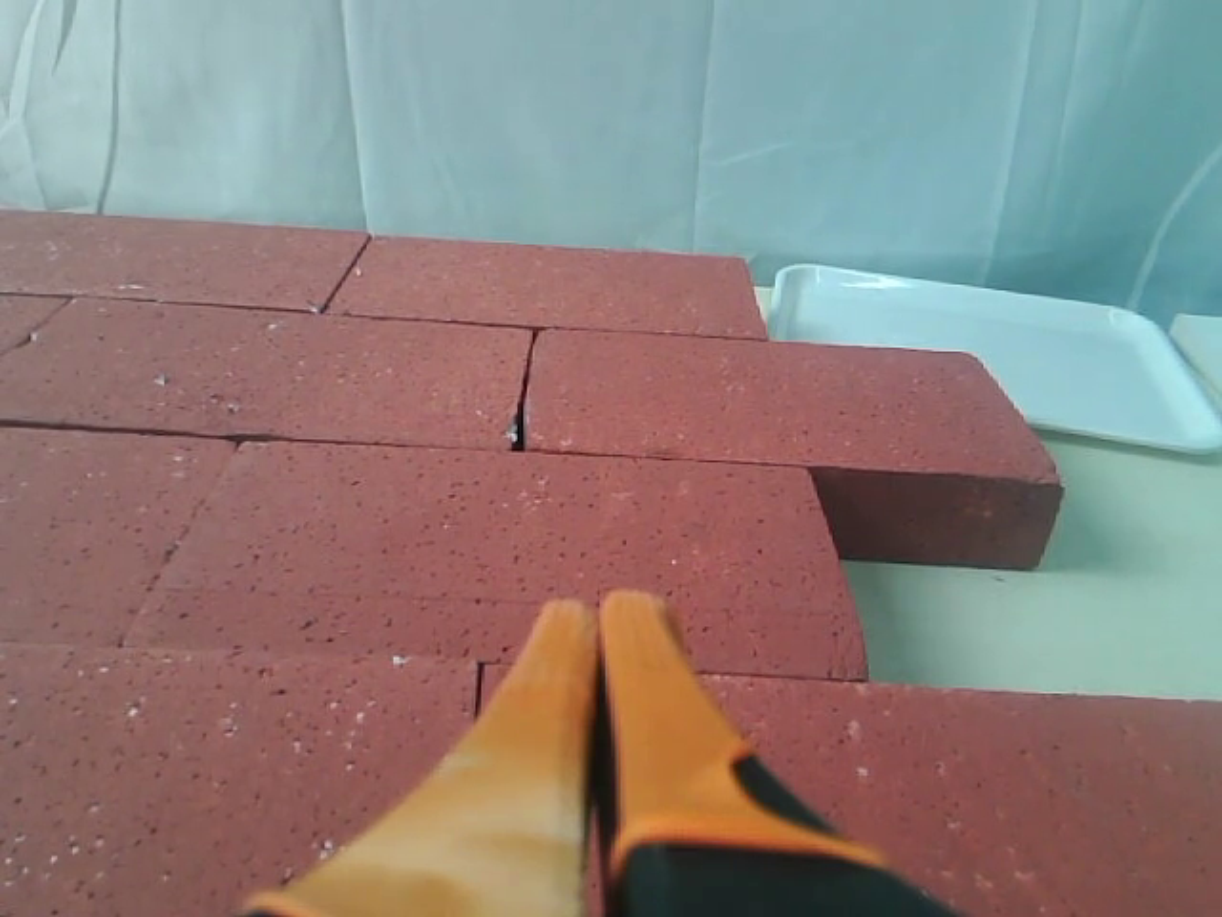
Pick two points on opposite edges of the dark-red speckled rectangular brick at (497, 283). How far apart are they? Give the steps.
True span ≈ 23.6 cm
Edges: (350, 275), (756, 298)
Apparent span = √((756 − 350)² + (298 − 275)²) = 407 px
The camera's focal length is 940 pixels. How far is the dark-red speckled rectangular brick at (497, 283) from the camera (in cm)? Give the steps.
Distance = focal length × true span ÷ apparent span = 940 × 23.6 ÷ 407 = 54.5 cm
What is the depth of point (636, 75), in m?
0.668
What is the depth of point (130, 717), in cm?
26.8
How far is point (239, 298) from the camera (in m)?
0.507
